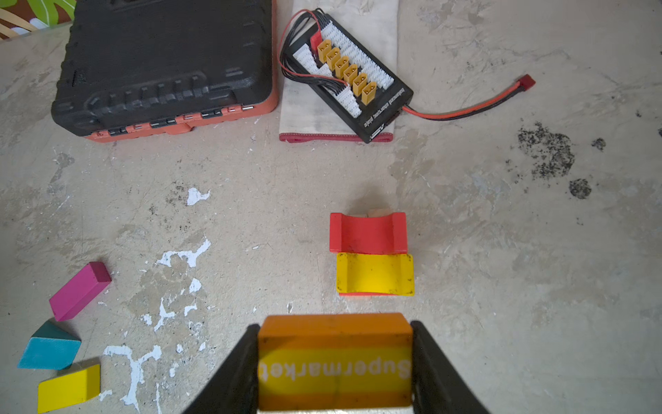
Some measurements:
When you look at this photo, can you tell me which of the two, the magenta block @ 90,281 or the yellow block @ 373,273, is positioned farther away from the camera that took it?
The farther one is the magenta block.
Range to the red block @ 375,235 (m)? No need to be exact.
The red block @ 375,235 sits about 0.19 m away.
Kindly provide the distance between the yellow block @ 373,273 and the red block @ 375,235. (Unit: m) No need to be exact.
About 0.03 m, straight-line.
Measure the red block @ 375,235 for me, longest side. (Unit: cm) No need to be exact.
around 6 cm
